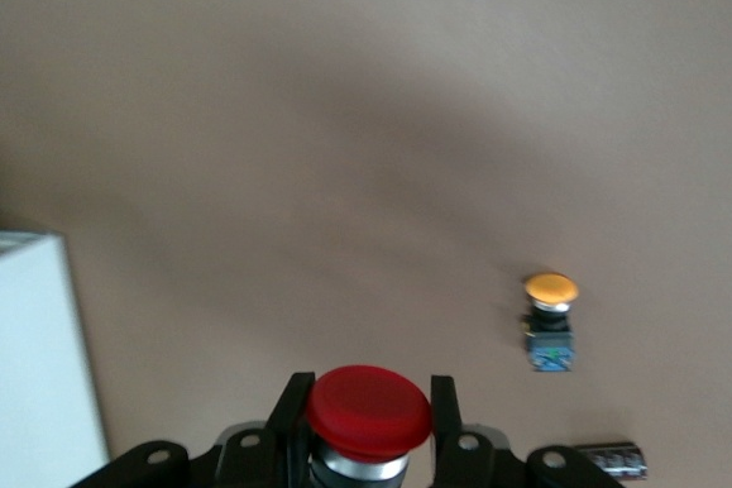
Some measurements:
Imagine someone sliding the red button over to the orange-yellow cap @ (549, 288). Right or left, in the image?
right

Is the orange-yellow cap @ (549, 288) too wide to be grasped by fingers that can open only to 9 centimetres? True or false?
false

With the red button as the destination, does the orange-yellow cap @ (549, 288) travel closer to the camera or farther from the camera?
closer

